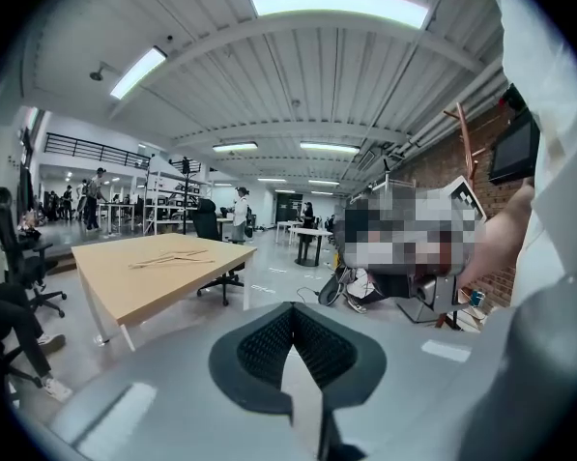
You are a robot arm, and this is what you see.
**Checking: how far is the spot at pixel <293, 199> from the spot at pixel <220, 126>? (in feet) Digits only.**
12.2

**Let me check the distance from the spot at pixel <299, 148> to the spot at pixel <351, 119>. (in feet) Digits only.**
5.6

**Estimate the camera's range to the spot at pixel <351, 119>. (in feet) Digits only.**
6.8

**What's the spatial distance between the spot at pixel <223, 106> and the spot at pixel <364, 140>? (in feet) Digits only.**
9.5

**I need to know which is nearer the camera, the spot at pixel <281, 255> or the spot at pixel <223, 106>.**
spot at pixel <223, 106>

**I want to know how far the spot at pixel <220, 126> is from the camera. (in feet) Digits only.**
8.6

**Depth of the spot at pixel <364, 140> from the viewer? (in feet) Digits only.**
8.7

